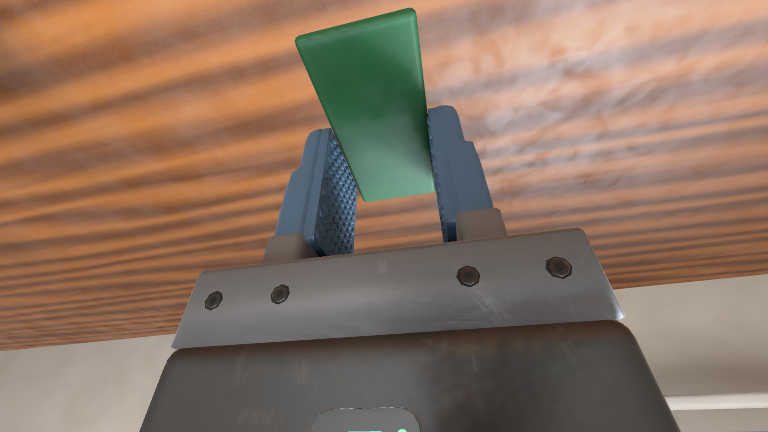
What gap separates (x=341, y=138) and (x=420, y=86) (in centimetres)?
3.7

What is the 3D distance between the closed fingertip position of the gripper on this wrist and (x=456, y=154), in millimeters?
43

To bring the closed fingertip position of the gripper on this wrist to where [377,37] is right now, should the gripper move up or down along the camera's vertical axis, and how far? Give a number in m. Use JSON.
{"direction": "up", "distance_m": 0.027}

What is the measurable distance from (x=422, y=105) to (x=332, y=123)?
0.035 metres

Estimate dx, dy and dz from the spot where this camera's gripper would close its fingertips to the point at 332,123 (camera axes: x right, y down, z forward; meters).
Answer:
(-0.021, -0.008, -0.015)

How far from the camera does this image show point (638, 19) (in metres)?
0.210

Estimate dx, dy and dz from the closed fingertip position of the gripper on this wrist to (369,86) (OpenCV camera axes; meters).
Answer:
(-0.007, -0.017, -0.027)

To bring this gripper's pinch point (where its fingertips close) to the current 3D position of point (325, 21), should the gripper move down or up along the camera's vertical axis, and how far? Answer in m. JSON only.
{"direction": "up", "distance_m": 0.111}

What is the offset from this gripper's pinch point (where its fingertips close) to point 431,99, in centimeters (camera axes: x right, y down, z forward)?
(4.0, -7.5, 13.0)

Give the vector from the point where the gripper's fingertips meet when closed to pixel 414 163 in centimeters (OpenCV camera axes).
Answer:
(1.2, 0.4, 0.2)

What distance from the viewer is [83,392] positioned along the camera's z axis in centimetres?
145.1

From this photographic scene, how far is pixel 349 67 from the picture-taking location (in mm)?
96

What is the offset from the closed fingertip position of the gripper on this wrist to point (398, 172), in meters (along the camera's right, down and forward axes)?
(0.005, 0.007, 0.007)

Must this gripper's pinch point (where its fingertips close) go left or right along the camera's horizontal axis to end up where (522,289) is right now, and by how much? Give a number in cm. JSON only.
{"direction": "right", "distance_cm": 2.6}

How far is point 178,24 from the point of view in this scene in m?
0.209

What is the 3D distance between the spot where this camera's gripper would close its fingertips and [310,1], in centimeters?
14.6

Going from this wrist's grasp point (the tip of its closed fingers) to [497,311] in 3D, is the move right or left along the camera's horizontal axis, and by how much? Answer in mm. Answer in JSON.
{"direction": "right", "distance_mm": 20}

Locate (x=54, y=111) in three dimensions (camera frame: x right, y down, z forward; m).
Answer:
(-0.295, -0.094, 0.263)

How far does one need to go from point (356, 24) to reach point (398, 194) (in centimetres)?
7.8

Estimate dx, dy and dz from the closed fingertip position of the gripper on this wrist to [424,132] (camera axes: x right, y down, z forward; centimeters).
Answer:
(1.5, -0.6, -1.1)
